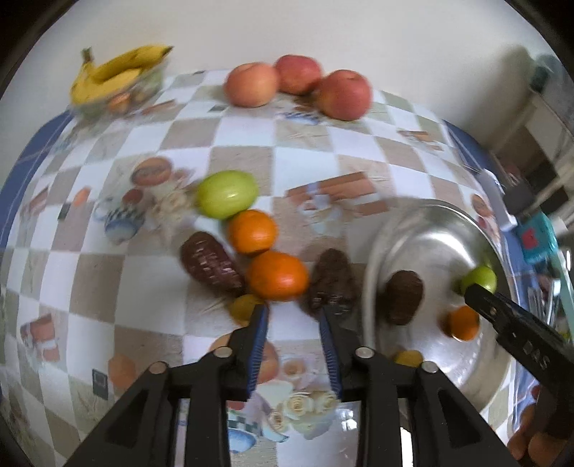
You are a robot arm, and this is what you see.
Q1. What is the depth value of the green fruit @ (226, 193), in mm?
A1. 155 mm

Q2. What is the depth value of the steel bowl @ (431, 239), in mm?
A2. 206 mm

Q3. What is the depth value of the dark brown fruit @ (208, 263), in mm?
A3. 140 mm

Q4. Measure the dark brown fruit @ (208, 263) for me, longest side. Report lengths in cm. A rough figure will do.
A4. 5 cm

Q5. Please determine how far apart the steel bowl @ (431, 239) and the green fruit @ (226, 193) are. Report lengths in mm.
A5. 210 mm

